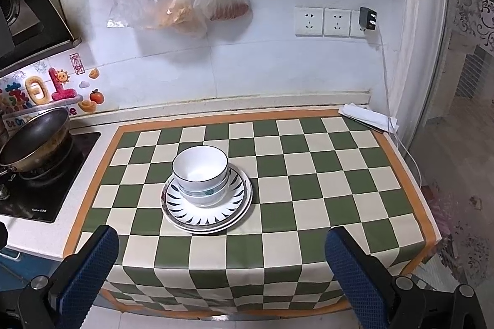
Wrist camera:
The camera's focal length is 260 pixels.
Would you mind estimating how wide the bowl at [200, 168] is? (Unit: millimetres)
114
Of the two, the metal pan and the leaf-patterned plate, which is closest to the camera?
leaf-patterned plate
